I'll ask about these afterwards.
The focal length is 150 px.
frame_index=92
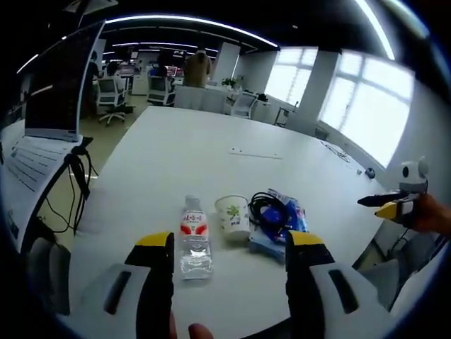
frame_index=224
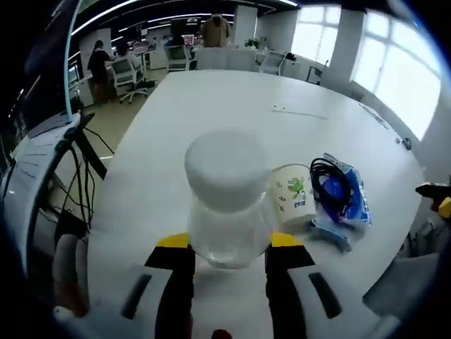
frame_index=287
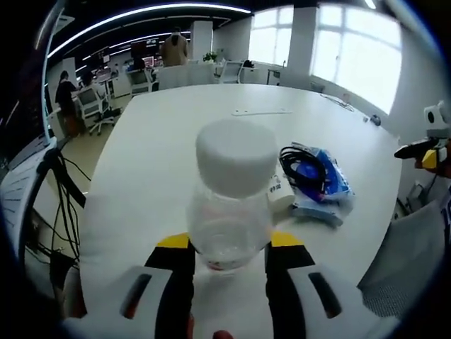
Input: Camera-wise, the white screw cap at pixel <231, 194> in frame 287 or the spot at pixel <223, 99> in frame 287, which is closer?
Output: the white screw cap at pixel <231, 194> in frame 287
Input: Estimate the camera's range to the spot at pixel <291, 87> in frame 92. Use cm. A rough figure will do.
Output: 323 cm
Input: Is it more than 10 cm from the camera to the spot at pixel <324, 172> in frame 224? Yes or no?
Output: yes
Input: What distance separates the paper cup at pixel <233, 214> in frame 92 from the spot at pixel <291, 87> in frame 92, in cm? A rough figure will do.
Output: 408 cm
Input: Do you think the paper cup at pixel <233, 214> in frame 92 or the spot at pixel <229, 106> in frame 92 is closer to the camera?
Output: the paper cup at pixel <233, 214> in frame 92
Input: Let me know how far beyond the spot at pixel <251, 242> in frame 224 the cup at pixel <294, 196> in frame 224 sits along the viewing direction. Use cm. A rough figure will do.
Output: 11 cm
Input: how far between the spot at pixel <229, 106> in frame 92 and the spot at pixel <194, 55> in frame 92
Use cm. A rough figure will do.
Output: 121 cm
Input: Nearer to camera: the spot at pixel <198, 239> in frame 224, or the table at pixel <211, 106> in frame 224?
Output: the spot at pixel <198, 239> in frame 224
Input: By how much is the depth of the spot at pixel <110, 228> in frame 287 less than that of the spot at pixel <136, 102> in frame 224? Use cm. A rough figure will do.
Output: 201 cm
